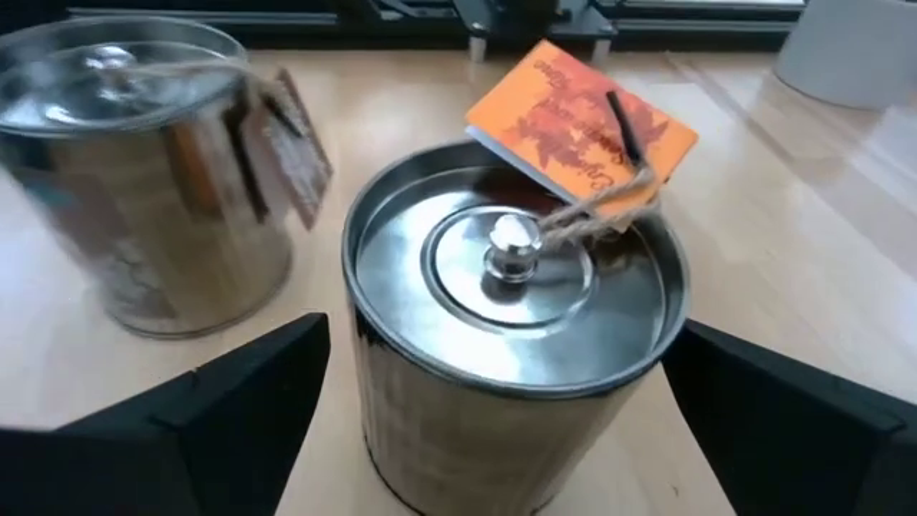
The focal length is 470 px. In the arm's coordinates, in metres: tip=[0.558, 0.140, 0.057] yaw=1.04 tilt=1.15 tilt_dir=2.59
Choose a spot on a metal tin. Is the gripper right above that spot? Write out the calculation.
Metal tin: at (513, 331)
Spot straight below the gripper: (501, 334)
Gap right in the image: about 0.000 m
Gap up in the image: about -0.010 m
Image right, in the arm's axes = (cos(yaw), sin(yaw)) = (cos(1.04), sin(1.04)) = (0.506, 0.862)
Image up, in the arm's axes = (-sin(yaw), cos(yaw)) = (-0.862, 0.506)
Move = gap right * image right + gap up * image up = 0.000 * (0.506, 0.862) + (-0.010) * (-0.862, 0.506) = (0.009, -0.005) m
New position = tip + move = (0.558, 0.140) + (0.009, -0.005) = (0.567, 0.135) m
Distance to move = sqrt(0.009^2 + (-0.005)^2) = 0.010 m
Lined up (within 0.02 m)? 0.010 < 0.02, so yes
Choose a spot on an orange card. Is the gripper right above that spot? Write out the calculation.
Orange card: at (542, 116)
Spot straight below the gripper: (501, 334)
Gap right in the image: about 0.008 m
Gap up in the image: about 0.038 m
Image right, in the arm's axes = (cos(yaw), sin(yaw)) = (cos(1.04), sin(1.04)) = (0.506, 0.862)
Image up, in the arm's axes = (-sin(yaw), cos(yaw)) = (-0.862, 0.506)
Move = gap right * image right + gap up * image up = 0.008 * (0.506, 0.862) + 0.038 * (-0.862, 0.506) = (-0.029, 0.026) m
New position = tip + move = (0.558, 0.140) + (-0.029, 0.026) = (0.529, 0.166) m
Distance to move = sqrt((-0.029)^2 + 0.026^2) = 0.039 m
Lined up (within 0.02 m)? 0.039 >= 0.02, so no
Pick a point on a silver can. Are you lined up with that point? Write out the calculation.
Silver can: at (125, 156)
Spot straight below the gripper: (501, 334)
Gap right in the image: about -0.101 m
Gap up in the image: about 0.042 m
Image right, in the arm's axes = (cos(yaw), sin(yaw)) = (cos(1.04), sin(1.04)) = (0.506, 0.862)
Image up, in the arm's axes = (-sin(yaw), cos(yaw)) = (-0.862, 0.506)
Move = gap right * image right + gap up * image up = -0.101 * (0.506, 0.862) + 0.042 * (-0.862, 0.506) = (-0.087, -0.066) m
New position = tip + move = (0.558, 0.140) + (-0.087, -0.066) = (0.471, 0.074) m
Distance to move = sqrt((-0.087)^2 + (-0.066)^2) = 0.109 m
Lined up (within 0.02 m)? 0.109 >= 0.02, so no
